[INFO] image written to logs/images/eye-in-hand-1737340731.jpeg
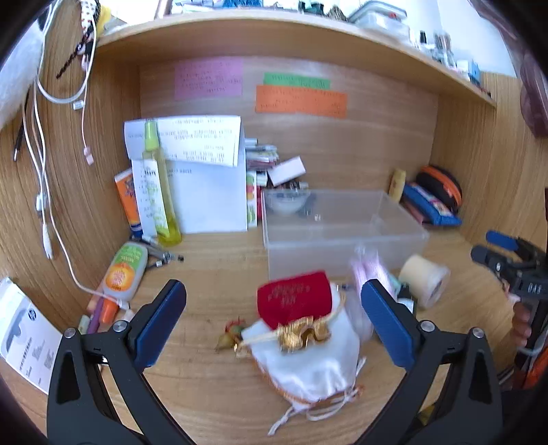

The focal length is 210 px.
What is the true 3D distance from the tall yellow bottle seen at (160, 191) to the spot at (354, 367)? 34.4 cm.
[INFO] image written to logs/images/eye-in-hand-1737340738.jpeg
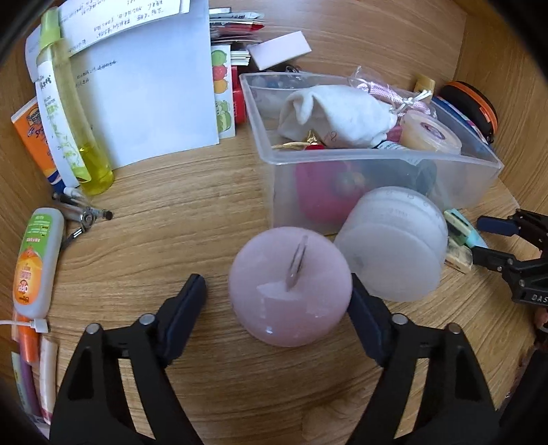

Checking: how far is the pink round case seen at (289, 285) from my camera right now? 8.5 cm.
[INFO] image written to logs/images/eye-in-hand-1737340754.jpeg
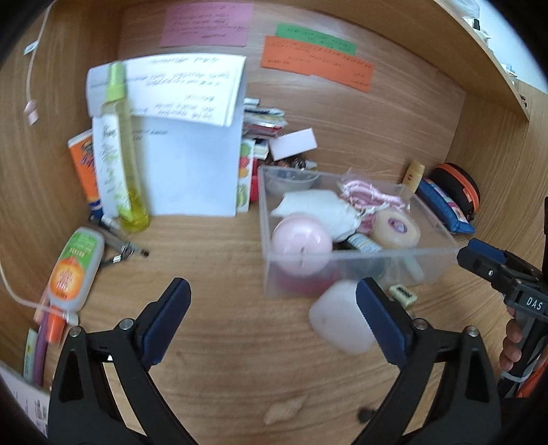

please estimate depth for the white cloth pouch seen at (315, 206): 22.4 cm.
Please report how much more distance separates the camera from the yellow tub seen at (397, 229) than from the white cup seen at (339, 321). 7.3 cm.
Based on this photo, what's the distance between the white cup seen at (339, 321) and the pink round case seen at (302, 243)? 8.0 cm.
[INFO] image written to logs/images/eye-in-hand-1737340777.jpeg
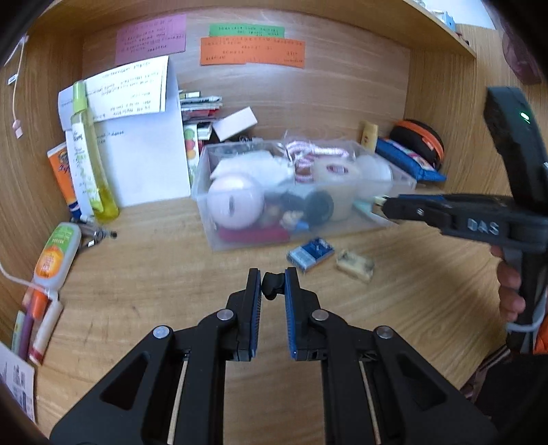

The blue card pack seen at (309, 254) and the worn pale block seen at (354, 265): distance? 4.8 cm.
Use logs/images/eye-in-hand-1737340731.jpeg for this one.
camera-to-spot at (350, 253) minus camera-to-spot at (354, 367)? 13.0 cm.
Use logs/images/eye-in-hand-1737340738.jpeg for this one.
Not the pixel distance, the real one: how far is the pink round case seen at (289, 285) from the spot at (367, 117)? 13.4 cm.
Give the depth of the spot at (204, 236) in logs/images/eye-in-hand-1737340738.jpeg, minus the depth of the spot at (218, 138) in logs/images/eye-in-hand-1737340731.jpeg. -12.6 cm.
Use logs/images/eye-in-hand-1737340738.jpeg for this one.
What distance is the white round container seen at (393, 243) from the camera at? 8.6 cm.
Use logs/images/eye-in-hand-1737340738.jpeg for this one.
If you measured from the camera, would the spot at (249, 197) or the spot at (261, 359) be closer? The spot at (261, 359).
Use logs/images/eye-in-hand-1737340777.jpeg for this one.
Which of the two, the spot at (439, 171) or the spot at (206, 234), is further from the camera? The spot at (439, 171).
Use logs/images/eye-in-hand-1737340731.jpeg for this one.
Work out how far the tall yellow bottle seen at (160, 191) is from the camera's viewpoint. 29.8 cm.
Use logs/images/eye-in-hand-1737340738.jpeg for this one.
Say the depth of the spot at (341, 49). 25.1 cm.
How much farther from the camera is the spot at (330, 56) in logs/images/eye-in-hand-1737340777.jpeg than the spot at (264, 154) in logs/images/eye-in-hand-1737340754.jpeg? 6.6 cm.
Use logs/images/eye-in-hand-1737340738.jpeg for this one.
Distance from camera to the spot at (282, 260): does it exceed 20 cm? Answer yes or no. No.
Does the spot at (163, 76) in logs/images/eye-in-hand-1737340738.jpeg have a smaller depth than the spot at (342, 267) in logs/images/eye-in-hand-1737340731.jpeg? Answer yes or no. Yes.
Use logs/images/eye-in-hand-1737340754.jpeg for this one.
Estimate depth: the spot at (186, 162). 24.7 cm.
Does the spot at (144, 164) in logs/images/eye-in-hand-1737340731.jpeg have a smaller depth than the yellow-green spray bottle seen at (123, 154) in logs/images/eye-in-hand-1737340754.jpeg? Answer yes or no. No.
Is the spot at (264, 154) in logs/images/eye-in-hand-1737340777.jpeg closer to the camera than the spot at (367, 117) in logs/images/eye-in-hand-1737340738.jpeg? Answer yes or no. No.
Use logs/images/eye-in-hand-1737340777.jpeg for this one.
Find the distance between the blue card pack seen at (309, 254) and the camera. 21.6 cm.
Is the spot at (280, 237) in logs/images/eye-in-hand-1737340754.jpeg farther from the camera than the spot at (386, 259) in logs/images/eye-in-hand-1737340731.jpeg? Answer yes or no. No.
